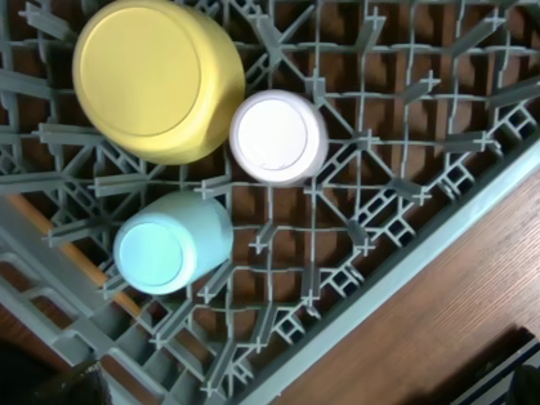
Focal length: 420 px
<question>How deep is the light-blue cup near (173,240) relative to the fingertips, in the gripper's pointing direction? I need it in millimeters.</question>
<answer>Approximately 178 millimeters</answer>
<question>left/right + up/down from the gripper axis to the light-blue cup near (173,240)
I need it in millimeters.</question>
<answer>89 millimeters to the left, 50 millimeters down</answer>
